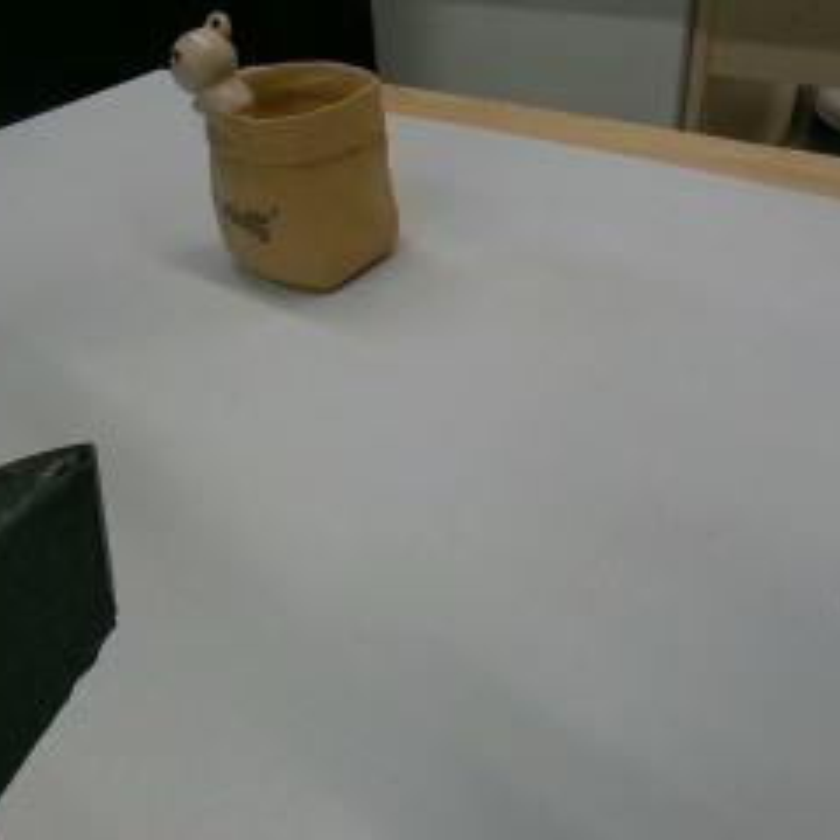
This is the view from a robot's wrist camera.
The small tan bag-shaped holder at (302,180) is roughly 0.073 meters across.
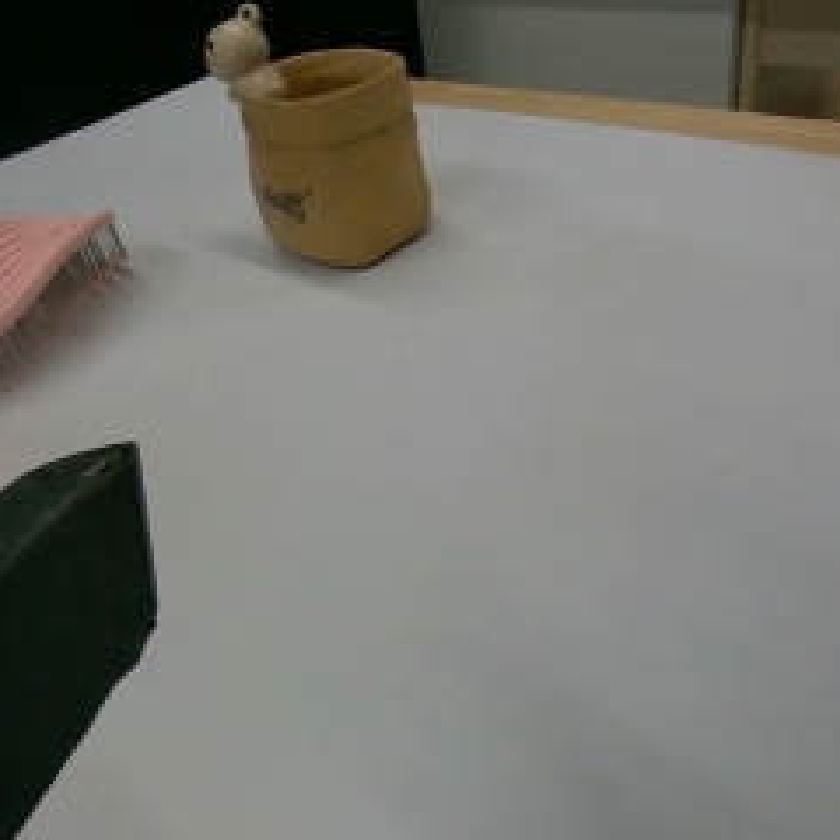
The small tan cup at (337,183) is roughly 0.074 meters across.
